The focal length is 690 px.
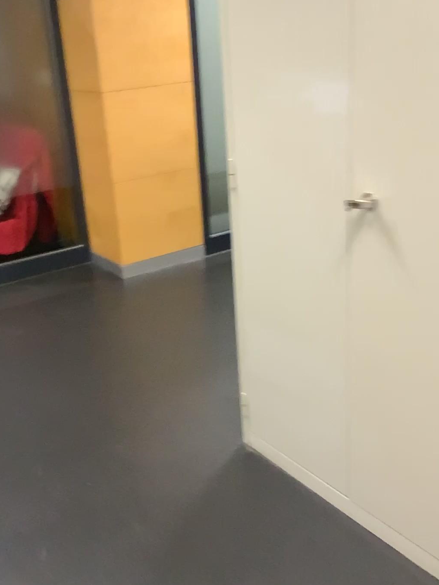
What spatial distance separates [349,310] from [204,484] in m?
0.80

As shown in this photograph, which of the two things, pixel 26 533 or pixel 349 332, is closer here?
pixel 349 332

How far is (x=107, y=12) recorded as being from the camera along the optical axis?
3623mm

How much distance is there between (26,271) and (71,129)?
911mm

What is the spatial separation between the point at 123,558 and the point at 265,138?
4.05 feet

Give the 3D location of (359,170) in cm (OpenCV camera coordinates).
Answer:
(33, -29, 166)

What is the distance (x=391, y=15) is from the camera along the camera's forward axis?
4.81 ft

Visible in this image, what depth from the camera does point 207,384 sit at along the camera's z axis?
2861 millimetres

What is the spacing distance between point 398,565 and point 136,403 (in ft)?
3.98

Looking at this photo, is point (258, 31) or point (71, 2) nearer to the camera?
point (258, 31)

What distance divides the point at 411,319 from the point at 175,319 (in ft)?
6.40

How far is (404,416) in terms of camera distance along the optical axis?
1.76 metres

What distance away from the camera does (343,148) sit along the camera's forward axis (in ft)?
5.53

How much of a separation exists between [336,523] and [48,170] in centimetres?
299

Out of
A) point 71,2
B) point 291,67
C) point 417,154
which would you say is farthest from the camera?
point 71,2

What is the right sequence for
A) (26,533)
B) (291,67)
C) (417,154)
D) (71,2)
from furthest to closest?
1. (71,2)
2. (26,533)
3. (291,67)
4. (417,154)

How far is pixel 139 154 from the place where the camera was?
3968mm

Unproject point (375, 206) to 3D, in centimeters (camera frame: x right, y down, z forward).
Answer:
(37, -20, 165)

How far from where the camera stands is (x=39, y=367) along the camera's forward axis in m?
3.05

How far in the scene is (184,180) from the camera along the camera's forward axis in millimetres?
4257

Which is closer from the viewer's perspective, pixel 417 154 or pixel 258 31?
pixel 417 154

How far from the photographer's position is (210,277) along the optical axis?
13.3 feet

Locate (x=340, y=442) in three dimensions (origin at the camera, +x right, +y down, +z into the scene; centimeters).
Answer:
(34, 43, 200)
